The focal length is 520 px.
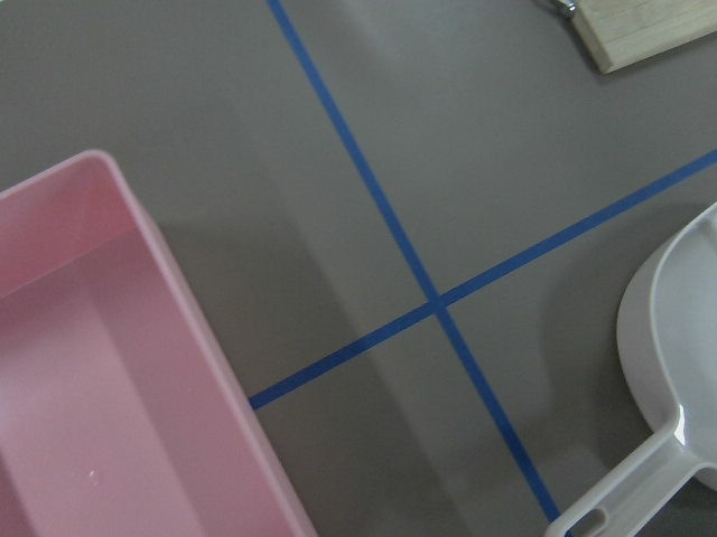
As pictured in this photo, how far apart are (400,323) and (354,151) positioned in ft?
0.48

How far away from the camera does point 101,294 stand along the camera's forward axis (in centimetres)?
38.7

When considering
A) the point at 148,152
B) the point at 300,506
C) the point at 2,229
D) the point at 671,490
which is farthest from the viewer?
the point at 148,152

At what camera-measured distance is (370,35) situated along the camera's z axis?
17.69 inches

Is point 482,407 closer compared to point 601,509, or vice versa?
point 601,509

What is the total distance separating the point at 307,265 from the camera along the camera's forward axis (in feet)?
1.32

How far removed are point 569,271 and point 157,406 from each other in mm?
328

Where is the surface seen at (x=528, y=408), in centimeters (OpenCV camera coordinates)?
(12.6, 10.2, 38.8)

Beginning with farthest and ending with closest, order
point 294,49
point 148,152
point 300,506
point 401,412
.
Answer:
point 294,49 > point 148,152 > point 401,412 > point 300,506

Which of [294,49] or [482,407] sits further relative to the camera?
[294,49]

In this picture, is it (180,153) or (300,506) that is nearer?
(300,506)

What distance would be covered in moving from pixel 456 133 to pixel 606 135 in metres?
0.13

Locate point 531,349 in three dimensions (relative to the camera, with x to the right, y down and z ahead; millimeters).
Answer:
(132, 60, 398)

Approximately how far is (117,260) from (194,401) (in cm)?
12.2

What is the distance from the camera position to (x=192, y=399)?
37.4cm

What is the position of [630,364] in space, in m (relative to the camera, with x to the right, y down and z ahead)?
(0.197, 0.067, 0.378)

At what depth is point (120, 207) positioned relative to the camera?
1.197ft

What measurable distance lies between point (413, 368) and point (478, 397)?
5.3 centimetres

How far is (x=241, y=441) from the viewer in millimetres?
370

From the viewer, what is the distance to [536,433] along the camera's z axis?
38.4 cm

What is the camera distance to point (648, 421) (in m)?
0.37

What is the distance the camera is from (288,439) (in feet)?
1.22

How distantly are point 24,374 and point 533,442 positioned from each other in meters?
0.37
